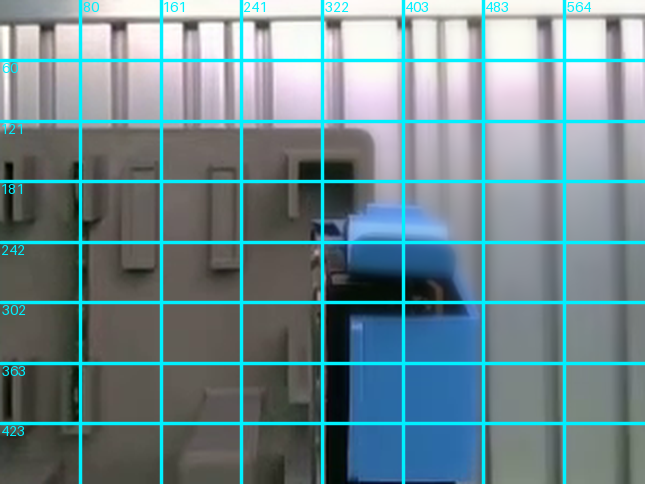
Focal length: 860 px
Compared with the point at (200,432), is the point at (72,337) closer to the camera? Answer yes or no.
no
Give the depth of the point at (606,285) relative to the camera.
49 centimetres
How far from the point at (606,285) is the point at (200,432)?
25 centimetres
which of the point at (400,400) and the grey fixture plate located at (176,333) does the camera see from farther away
the grey fixture plate located at (176,333)
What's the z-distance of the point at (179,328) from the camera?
47 centimetres
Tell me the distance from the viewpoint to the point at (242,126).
47 centimetres
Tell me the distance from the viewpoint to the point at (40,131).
46 centimetres
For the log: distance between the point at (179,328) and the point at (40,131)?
13 centimetres
